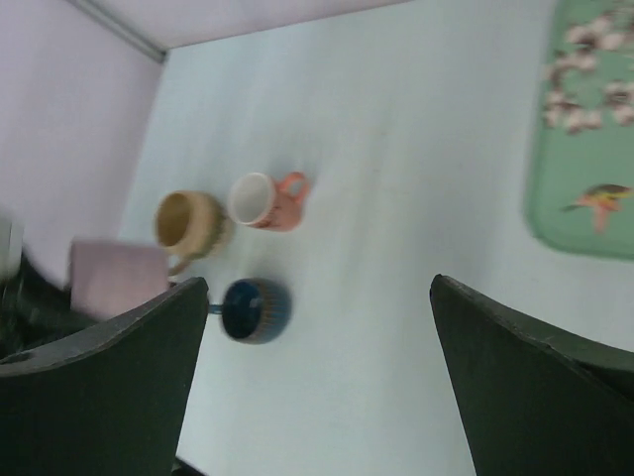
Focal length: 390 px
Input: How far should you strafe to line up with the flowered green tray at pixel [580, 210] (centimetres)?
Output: 25.5 cm to the right.
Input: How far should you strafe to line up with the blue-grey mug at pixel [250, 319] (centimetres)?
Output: 9.9 cm to the left.
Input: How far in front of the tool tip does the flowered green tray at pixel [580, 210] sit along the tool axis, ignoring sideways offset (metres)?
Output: Around 0.178 m.
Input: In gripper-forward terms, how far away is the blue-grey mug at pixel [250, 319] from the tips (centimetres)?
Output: Around 17.5 cm.
